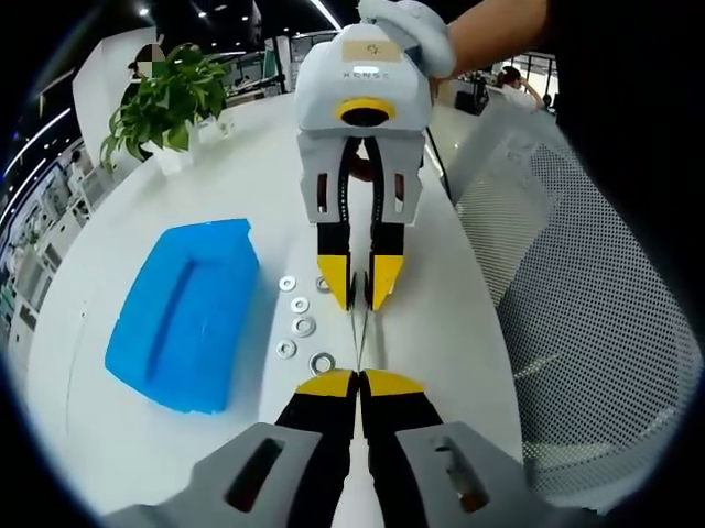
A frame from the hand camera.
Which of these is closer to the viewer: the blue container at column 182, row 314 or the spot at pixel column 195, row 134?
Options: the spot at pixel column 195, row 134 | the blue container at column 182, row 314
the blue container at column 182, row 314
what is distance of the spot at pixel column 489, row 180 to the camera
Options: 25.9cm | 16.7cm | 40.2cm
25.9cm
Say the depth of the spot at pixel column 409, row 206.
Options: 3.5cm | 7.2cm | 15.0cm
15.0cm
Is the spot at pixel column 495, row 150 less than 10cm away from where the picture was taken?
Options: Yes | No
No
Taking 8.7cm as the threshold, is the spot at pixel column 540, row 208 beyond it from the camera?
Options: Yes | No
Yes
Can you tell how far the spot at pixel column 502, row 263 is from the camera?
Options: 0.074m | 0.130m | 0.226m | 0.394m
0.226m
